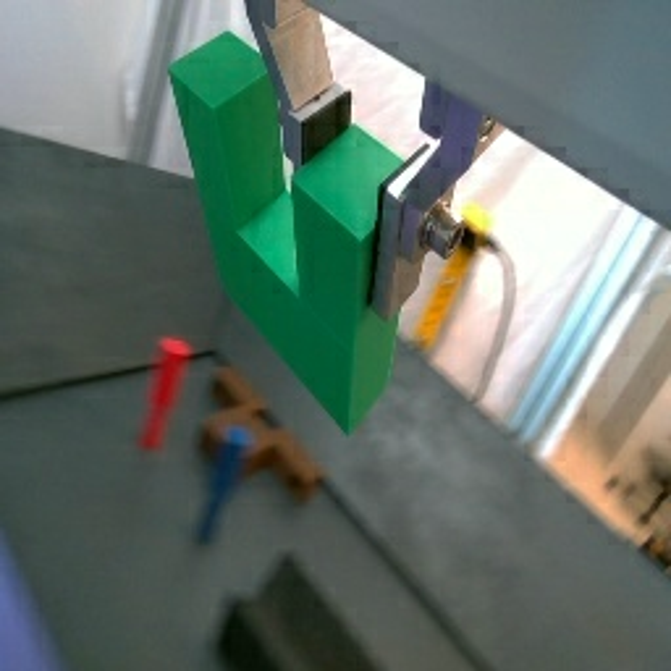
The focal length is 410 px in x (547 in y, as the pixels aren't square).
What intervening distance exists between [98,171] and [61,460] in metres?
0.262

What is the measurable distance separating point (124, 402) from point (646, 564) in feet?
2.083

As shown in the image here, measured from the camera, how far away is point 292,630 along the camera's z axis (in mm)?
372

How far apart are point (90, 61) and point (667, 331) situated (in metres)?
4.067

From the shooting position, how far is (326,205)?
123 millimetres

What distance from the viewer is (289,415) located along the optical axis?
59.3cm

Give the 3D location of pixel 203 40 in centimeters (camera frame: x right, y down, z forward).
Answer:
(-27.1, -48.8, 88.8)

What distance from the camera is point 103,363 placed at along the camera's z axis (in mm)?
488

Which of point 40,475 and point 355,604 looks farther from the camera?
point 355,604

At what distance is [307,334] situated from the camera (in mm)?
171

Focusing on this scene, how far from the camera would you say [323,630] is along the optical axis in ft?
1.211

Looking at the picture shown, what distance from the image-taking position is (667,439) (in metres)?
3.057

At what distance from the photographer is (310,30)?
12.2 cm

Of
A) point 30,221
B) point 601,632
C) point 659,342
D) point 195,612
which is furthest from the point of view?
point 659,342

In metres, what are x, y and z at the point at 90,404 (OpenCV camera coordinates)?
(-0.264, 0.056, 0.454)

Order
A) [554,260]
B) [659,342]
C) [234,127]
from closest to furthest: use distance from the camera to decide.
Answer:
[234,127], [554,260], [659,342]

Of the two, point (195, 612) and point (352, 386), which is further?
point (195, 612)

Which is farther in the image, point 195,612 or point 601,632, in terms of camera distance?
point 601,632

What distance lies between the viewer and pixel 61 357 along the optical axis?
1.470 feet

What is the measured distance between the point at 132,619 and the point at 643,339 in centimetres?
418.8

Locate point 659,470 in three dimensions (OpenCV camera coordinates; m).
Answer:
(2.477, 0.740, 3.037)

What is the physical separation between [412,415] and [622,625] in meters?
0.295

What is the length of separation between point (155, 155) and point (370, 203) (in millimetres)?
989
